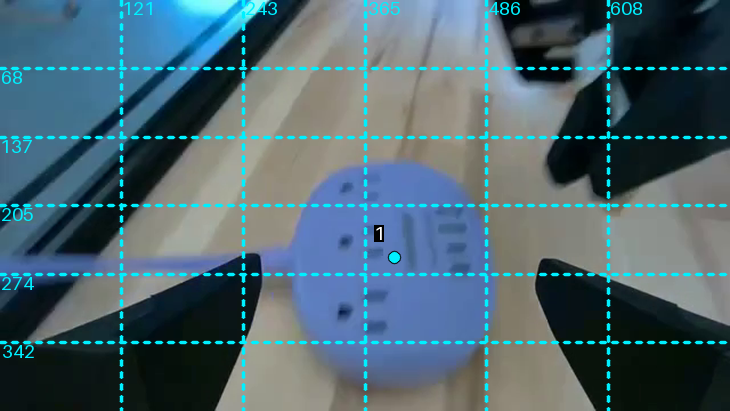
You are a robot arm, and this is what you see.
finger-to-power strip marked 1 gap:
4.9 cm.
